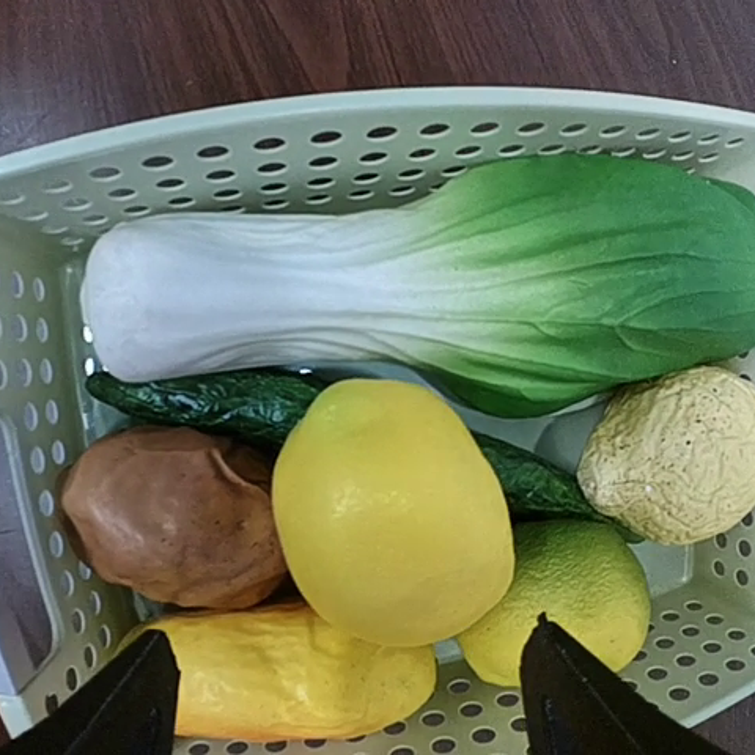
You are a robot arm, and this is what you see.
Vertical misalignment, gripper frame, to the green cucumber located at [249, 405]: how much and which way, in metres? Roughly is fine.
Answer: 0.01 metres up
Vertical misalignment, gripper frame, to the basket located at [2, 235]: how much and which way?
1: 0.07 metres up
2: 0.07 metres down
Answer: 1
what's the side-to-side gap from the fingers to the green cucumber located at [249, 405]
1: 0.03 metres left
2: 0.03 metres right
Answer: 1
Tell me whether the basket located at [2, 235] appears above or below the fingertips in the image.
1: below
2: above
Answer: 2
